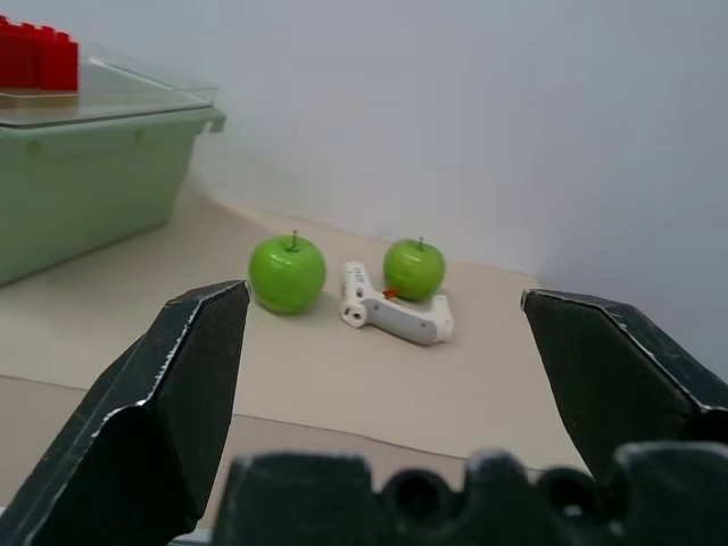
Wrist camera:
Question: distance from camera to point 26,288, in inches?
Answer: Around 14 inches

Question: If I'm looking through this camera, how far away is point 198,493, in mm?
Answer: Around 68 millimeters

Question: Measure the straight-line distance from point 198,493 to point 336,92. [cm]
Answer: Around 56 centimeters

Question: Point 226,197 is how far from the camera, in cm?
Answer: Around 61 centimeters

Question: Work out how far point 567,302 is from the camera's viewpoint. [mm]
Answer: Around 87 millimeters

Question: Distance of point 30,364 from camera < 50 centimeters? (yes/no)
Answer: Yes

